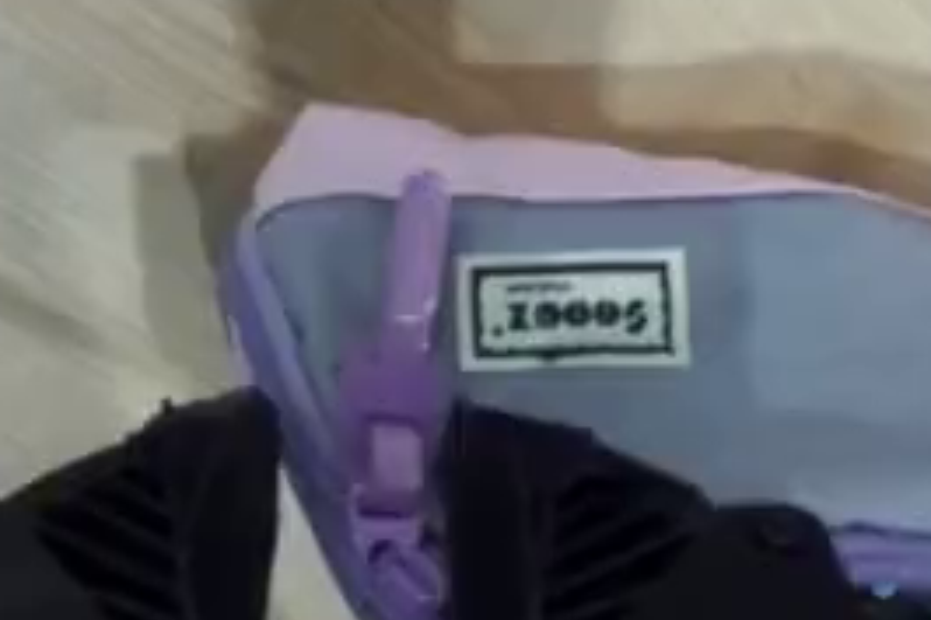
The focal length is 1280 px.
Operator: how wide the small white label at (554, 306) is?
Robot: 0.019 m
Operator: Along whichever side is longest, how long is the small white label at (554, 306)?
Robot: 0.039 m
